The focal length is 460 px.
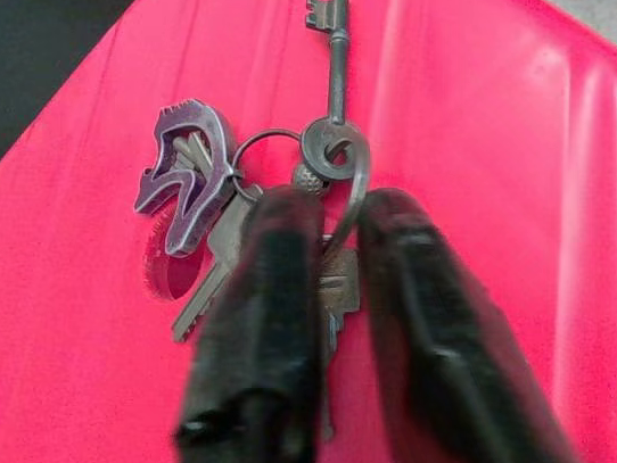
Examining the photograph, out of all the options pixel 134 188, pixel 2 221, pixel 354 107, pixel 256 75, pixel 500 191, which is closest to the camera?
pixel 500 191

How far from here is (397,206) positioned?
0.091 m

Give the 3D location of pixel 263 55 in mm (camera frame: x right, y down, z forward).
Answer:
(-15, -58, 147)

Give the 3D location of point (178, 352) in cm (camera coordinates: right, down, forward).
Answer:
(-3.9, 3.6, 13.7)

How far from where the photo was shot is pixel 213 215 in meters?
0.136

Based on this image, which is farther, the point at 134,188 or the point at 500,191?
the point at 134,188

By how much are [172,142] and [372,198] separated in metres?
0.094

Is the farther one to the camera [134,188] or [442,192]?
[134,188]

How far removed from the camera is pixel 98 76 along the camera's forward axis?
0.678ft

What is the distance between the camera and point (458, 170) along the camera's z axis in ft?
0.339

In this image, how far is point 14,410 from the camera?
0.180 meters

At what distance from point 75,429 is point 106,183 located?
0.296 ft

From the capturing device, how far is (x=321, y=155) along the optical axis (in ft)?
0.403

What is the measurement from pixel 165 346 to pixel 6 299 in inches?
4.33

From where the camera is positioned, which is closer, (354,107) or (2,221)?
(354,107)

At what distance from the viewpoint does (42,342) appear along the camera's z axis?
180mm

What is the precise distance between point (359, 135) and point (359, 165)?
1.1cm

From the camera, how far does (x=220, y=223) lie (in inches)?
5.27

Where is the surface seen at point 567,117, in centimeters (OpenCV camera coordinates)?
(5.5, -2.4, 9.5)

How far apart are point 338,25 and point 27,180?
0.175 m

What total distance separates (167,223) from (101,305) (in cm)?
3.9

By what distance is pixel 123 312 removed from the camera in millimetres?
156

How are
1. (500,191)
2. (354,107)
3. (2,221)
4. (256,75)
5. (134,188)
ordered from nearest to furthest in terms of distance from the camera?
(500,191)
(354,107)
(256,75)
(134,188)
(2,221)
